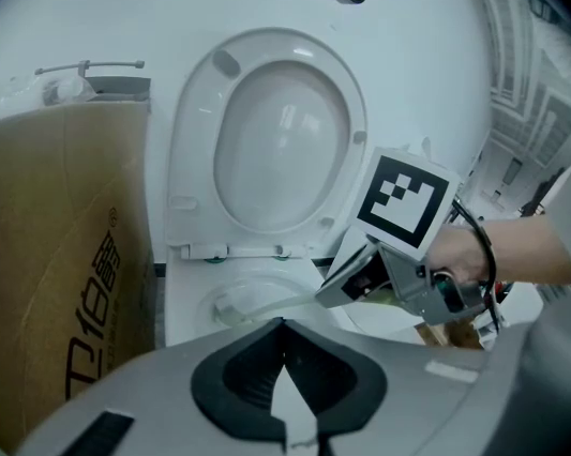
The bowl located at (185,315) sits 8 inches from the camera.
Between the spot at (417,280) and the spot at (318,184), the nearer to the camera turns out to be the spot at (417,280).
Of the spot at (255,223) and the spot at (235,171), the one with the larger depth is the spot at (255,223).
